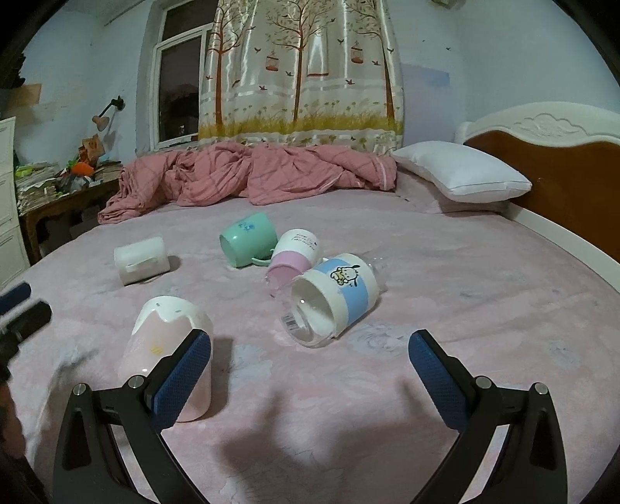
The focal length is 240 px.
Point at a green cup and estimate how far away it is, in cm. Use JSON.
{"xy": [250, 240], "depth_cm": 42.4}
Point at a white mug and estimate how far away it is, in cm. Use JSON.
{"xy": [166, 319], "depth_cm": 16.9}
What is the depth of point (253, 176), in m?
1.04
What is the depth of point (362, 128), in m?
1.11
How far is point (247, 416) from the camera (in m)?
0.16
